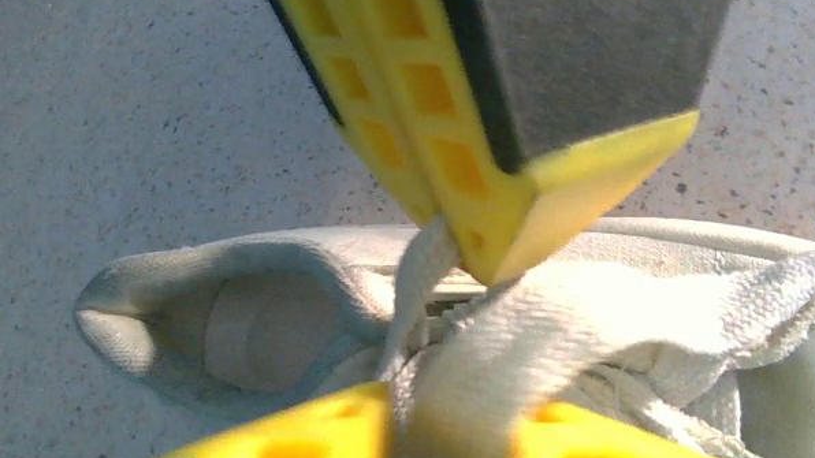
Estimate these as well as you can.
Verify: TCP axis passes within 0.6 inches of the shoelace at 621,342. Nope.
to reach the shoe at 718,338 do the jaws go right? Yep.
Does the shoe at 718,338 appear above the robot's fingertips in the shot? Yep.
